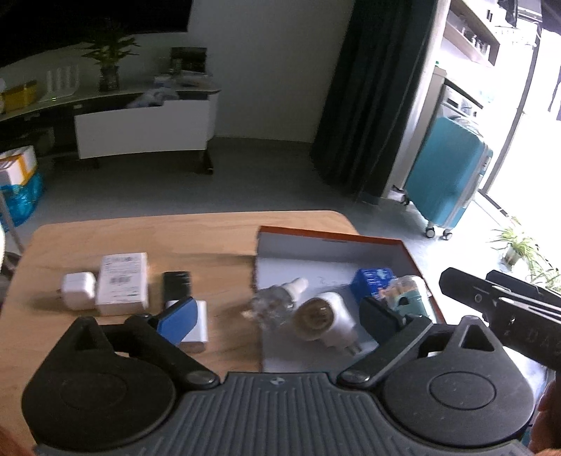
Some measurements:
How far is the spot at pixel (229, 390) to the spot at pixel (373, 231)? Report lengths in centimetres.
~120.5 centimetres
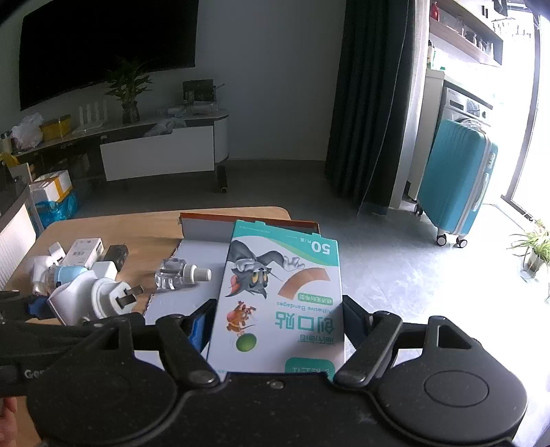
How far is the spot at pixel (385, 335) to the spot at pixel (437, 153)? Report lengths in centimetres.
~143.5 centimetres
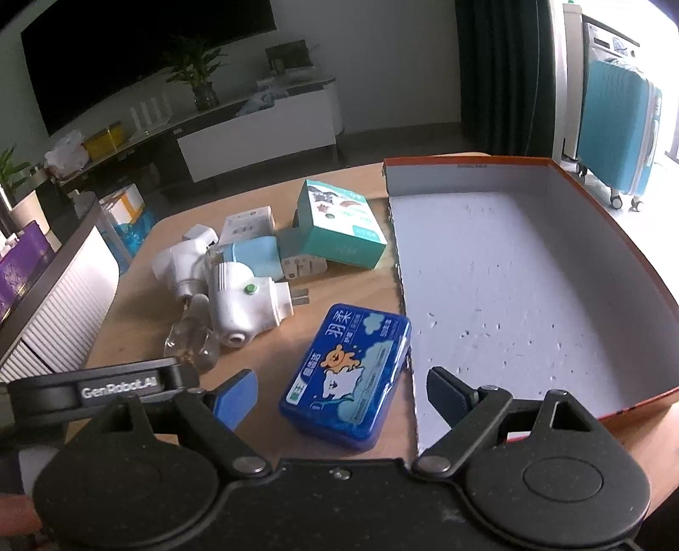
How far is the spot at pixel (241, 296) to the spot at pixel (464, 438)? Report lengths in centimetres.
~19.6 centimetres
